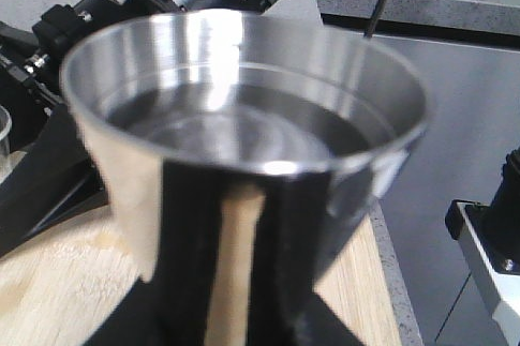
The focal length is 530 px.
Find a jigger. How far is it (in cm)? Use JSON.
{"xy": [244, 135], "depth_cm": 9.7}
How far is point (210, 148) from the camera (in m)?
0.09
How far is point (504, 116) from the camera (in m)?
0.81
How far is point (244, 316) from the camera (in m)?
0.07
